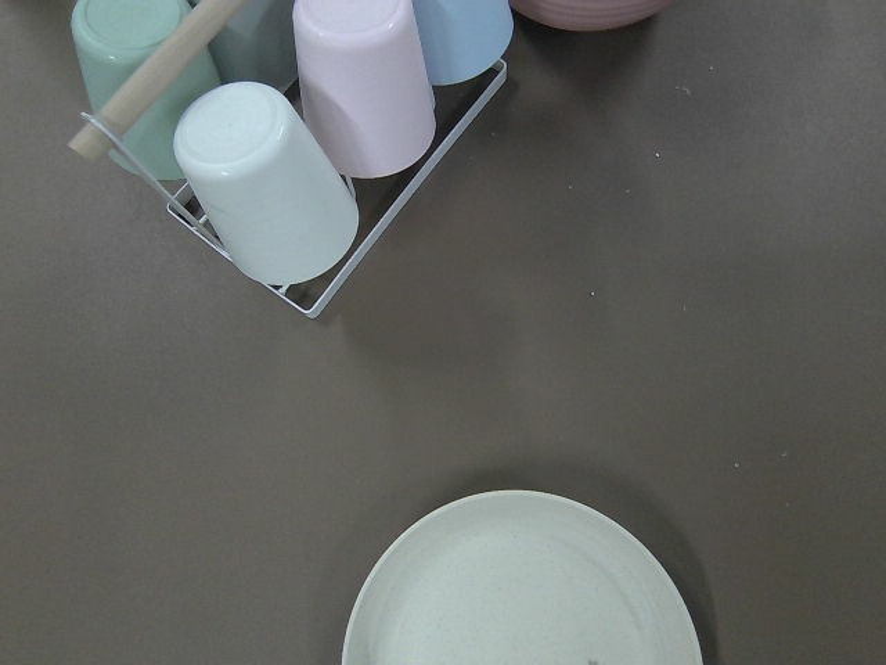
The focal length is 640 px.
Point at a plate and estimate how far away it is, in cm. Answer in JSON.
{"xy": [515, 575], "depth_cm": 38.7}
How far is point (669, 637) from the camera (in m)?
0.367
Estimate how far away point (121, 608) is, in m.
0.399
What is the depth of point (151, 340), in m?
0.438
